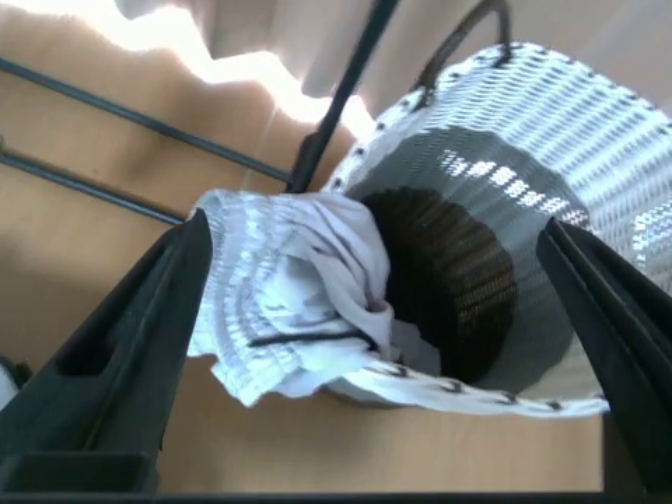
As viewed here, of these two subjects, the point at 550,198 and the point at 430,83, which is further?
the point at 550,198

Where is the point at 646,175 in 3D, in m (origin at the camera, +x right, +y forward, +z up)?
(0.391, 0.558, 0.096)

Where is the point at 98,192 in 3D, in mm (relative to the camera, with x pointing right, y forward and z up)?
(-360, 694, 90)

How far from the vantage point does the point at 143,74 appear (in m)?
0.765

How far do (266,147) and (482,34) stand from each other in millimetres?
401

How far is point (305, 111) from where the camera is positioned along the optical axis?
84.4 centimetres

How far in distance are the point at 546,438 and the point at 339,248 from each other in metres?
0.747

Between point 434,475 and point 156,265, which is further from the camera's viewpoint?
point 434,475

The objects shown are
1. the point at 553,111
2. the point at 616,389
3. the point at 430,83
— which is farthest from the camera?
the point at 553,111

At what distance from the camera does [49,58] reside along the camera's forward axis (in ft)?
2.384

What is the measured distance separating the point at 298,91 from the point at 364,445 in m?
0.635

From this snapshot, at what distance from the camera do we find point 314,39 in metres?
0.795

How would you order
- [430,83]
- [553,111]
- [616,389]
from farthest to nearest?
[553,111]
[430,83]
[616,389]

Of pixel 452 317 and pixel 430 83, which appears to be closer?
pixel 430 83

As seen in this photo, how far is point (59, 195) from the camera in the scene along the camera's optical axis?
26.81 inches

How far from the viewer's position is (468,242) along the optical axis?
766mm

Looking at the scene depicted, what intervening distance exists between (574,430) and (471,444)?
0.231 m

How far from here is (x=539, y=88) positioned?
0.565m

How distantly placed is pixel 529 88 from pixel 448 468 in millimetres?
610

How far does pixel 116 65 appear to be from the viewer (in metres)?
0.758

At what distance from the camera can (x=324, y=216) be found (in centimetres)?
30.1

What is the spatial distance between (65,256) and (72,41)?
0.363 meters

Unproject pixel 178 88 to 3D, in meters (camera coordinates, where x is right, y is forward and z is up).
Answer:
(-0.268, 0.778, 0.278)
